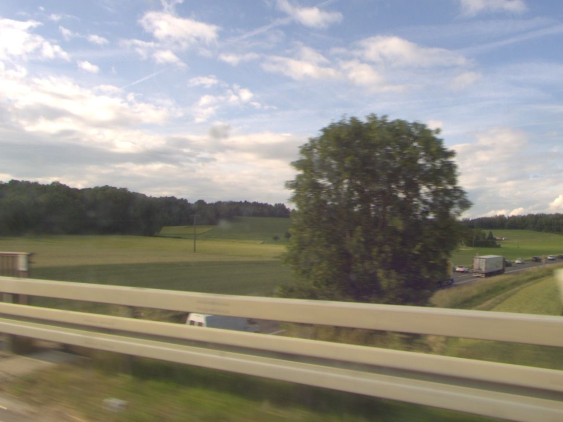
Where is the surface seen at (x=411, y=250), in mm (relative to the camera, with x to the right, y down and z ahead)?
(6351, 1826, 23121)

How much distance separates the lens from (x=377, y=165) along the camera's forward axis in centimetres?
2320

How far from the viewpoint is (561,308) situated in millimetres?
44628

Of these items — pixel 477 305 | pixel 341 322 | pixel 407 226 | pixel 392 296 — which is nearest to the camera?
pixel 392 296

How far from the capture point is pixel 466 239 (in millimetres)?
23364

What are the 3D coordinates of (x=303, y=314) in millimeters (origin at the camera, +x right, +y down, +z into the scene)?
(1102, 4813, 23514)

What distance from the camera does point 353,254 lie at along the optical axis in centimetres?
2466

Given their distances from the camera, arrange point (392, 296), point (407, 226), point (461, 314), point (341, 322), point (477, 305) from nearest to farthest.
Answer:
point (392, 296)
point (341, 322)
point (407, 226)
point (461, 314)
point (477, 305)

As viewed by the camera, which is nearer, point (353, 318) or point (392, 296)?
point (392, 296)

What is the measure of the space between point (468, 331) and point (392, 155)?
18840mm

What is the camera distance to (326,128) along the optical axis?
2452 centimetres

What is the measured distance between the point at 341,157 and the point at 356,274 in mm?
5688

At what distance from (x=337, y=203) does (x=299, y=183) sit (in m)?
5.09

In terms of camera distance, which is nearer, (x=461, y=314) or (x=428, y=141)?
(x=428, y=141)

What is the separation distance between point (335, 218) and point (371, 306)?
486 centimetres

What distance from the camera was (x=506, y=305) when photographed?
48874mm

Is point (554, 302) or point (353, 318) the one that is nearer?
point (353, 318)

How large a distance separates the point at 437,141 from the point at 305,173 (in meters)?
7.25

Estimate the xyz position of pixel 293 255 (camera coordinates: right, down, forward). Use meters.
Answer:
(0.66, 2.10, 23.73)

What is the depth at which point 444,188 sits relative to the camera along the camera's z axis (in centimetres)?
2430

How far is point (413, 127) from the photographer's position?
25274 millimetres

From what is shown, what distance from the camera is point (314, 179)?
2421 cm

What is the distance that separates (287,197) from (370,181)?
4711 mm
